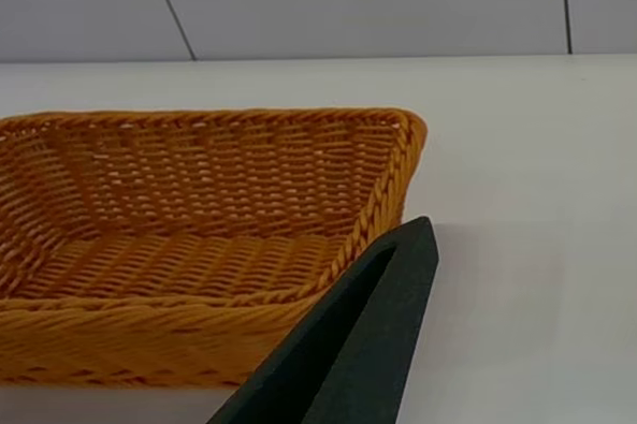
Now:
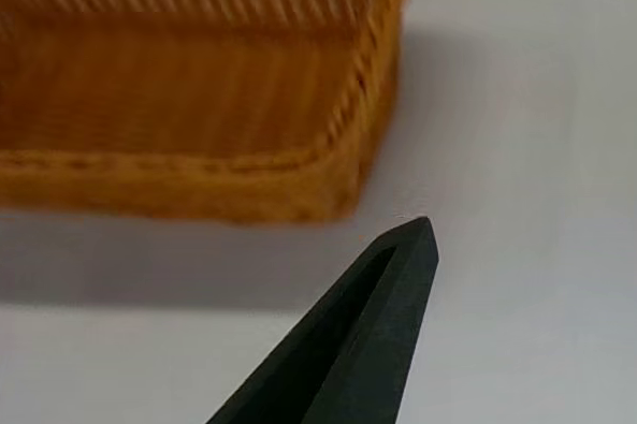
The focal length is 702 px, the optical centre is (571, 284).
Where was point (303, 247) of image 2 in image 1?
hidden
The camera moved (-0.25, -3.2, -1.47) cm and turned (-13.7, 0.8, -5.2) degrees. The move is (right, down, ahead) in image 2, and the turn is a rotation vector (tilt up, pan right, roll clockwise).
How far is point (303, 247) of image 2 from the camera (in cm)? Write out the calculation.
In image 1: hidden, so can't triangulate
Depth ≈ 38.3 cm
